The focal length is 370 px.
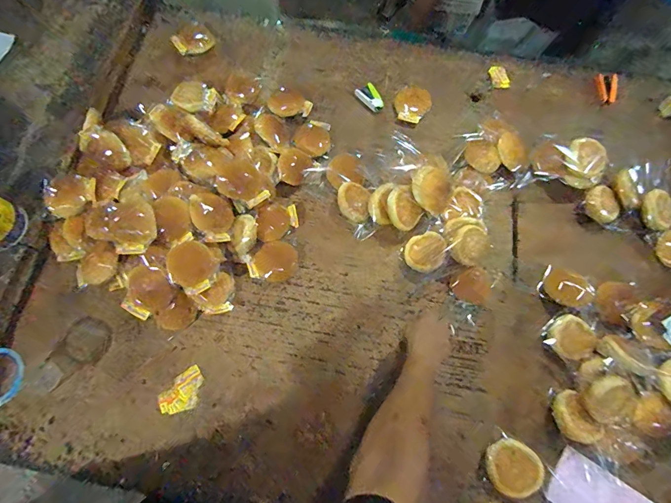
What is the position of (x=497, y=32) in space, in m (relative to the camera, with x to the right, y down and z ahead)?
(0.531, -0.717, 1.223)

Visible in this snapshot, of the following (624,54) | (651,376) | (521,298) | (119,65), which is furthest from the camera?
(624,54)

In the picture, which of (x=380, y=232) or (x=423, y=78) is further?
(x=423, y=78)

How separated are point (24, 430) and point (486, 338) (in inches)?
36.91

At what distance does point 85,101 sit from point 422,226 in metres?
0.900

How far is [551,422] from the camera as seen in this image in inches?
28.86

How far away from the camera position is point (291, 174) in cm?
89.3

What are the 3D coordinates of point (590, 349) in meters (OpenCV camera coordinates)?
(0.508, 0.196, 0.742)

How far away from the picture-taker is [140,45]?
996 mm

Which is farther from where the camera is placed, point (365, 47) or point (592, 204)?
point (365, 47)

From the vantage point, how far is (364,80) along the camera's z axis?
103.8 cm

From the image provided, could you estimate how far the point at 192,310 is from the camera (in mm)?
784

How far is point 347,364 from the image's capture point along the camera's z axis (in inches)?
30.46

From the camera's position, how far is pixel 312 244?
2.806 feet

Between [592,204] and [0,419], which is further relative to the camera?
[592,204]

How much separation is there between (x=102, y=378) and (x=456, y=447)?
0.725 metres

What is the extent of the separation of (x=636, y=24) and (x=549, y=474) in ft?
4.073

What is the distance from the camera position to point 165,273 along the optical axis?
2.465 ft

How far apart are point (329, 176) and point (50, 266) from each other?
65.2cm

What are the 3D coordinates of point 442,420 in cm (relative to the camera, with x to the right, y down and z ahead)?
(21.5, 34.0, 74.7)

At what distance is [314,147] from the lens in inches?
36.36

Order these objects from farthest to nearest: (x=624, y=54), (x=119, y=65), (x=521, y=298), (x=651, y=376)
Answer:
(x=624, y=54) → (x=119, y=65) → (x=521, y=298) → (x=651, y=376)

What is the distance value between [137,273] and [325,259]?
385 millimetres
